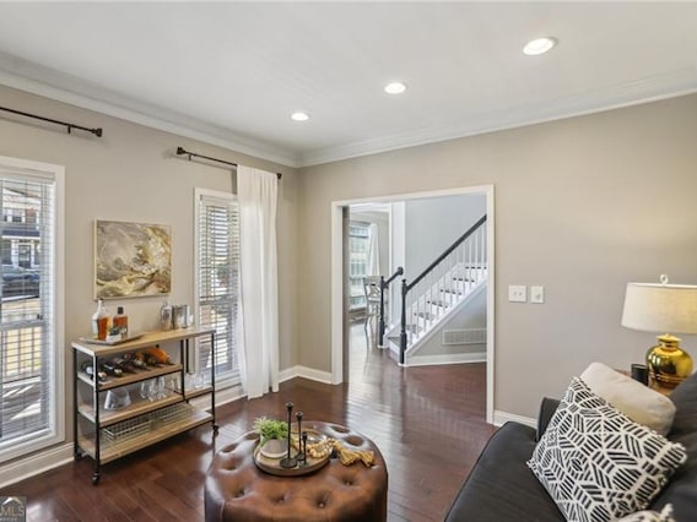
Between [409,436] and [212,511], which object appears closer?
[212,511]

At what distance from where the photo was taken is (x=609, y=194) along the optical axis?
2907mm

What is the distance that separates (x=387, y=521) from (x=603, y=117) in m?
3.29

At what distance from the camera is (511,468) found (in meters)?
1.68

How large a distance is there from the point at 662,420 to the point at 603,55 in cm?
222

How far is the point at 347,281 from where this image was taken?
15.3ft

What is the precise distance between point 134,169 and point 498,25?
2.92 m

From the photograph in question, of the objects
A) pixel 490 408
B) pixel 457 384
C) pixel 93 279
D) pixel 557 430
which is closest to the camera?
pixel 557 430

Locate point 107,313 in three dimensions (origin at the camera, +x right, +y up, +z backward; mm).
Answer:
(-1907, -412, -2848)

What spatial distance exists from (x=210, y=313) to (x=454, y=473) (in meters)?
2.67

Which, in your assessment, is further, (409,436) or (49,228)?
(409,436)

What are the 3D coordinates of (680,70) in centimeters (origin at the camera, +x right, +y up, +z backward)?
(231, 133, -258)

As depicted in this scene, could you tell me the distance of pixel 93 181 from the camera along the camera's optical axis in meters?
2.83

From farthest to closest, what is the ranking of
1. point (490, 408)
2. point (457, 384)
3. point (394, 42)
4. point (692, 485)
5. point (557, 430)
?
point (457, 384), point (490, 408), point (394, 42), point (557, 430), point (692, 485)

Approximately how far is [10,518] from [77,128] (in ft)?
8.41

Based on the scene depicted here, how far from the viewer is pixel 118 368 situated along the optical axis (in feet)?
9.11

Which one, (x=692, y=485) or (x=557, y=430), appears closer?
(x=692, y=485)

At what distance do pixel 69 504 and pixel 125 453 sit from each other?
1.33 feet

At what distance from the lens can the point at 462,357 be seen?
5492 mm

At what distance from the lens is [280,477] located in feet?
5.73

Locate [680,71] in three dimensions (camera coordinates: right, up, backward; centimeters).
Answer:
(231, 132, -259)

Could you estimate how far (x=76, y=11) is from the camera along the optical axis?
1.91 meters

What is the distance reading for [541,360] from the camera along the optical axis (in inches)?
125
